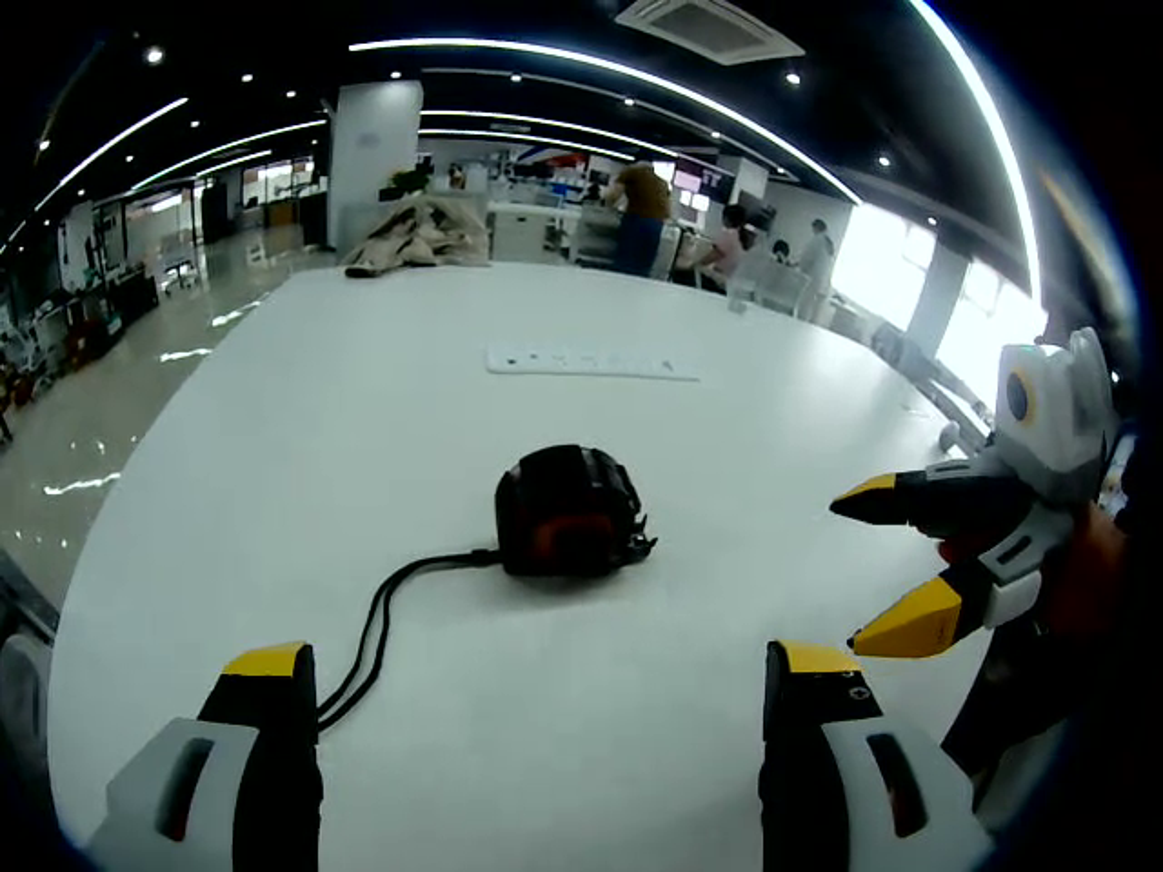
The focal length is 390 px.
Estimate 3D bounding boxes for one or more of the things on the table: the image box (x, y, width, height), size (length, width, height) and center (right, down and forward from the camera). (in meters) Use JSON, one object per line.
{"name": "black tape measure", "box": [496, 445, 162, 133], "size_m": [0.108, 0.039, 0.085], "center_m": [0.001, 0.056, 0.237]}

